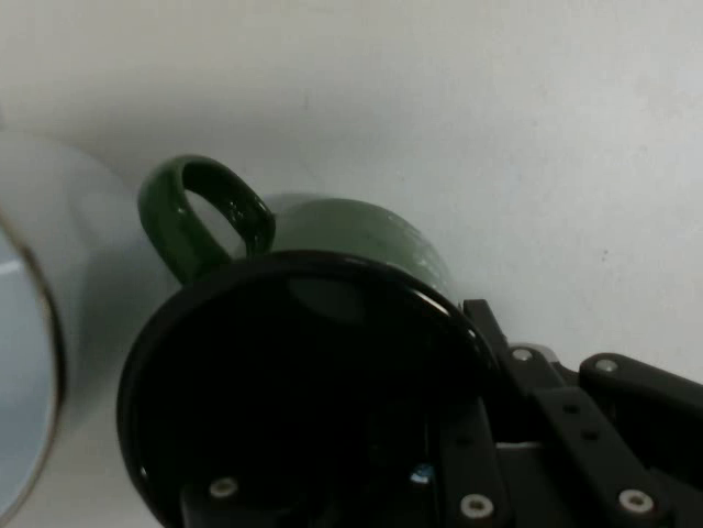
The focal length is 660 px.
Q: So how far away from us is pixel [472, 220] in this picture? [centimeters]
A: 23.7
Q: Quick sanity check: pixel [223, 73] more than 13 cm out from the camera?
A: yes
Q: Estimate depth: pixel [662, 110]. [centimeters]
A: 23.1
